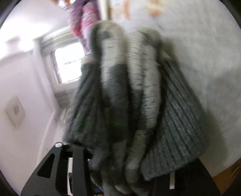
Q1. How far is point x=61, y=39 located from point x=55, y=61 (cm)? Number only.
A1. 89.8

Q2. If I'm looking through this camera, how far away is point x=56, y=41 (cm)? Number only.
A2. 221.7

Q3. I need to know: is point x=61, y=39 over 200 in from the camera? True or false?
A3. false

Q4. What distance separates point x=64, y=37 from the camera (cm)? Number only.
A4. 224.7

